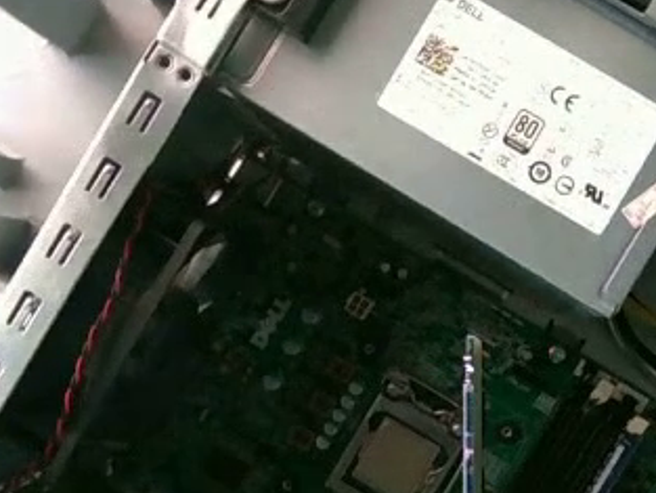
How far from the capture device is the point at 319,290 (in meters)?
0.393

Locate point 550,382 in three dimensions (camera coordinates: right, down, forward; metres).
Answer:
(0.103, 0.063, 0.376)

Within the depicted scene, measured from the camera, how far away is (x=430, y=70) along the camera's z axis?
0.250 m

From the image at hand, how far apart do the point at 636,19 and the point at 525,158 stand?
0.053m

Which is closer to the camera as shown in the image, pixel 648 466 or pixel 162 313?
pixel 162 313

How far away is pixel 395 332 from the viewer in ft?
1.269

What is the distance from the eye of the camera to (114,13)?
0.424 metres

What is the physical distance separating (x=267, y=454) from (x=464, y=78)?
0.707 ft

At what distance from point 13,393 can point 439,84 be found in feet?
0.503

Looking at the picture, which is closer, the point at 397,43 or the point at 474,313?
the point at 397,43

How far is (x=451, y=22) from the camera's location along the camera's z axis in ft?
0.821

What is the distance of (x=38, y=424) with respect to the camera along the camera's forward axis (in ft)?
0.856

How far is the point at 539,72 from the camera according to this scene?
246mm

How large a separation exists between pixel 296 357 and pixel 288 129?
14.9cm

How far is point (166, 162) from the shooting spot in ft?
0.855

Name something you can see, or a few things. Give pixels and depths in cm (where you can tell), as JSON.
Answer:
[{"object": "stick", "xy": [470, 481]}, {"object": "silver processor", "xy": [390, 464], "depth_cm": 37.7}]

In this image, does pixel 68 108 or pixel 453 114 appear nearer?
pixel 453 114

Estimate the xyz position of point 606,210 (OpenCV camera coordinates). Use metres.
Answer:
(0.083, -0.011, 0.240)
